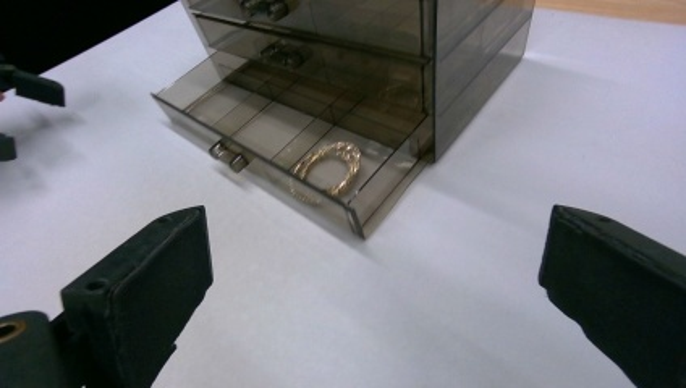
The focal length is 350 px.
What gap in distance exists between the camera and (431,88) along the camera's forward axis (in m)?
0.18

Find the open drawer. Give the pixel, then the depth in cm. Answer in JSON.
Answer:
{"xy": [267, 128], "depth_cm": 27.9}

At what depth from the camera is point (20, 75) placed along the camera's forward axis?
0.33 metres

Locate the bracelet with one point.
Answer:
(327,167)

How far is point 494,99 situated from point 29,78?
16.53 inches

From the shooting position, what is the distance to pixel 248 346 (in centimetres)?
17.0

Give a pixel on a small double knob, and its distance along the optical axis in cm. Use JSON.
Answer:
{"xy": [227, 154], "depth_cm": 24.3}

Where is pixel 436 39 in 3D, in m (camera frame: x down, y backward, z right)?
(-0.070, -0.159, 0.042)

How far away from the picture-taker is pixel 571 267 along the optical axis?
7.9 cm

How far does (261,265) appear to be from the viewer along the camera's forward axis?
199 mm

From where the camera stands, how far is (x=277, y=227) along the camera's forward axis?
21.5cm

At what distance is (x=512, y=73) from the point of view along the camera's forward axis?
0.867ft

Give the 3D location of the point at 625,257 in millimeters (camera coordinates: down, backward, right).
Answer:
(12, -66, 53)

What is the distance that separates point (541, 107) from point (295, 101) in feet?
0.58

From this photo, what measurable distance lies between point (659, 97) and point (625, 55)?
2.01 inches

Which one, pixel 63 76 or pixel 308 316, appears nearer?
pixel 308 316

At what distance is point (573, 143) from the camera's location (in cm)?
21.0

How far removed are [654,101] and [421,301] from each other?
198 mm

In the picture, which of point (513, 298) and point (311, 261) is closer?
point (513, 298)

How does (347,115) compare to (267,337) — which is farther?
(347,115)
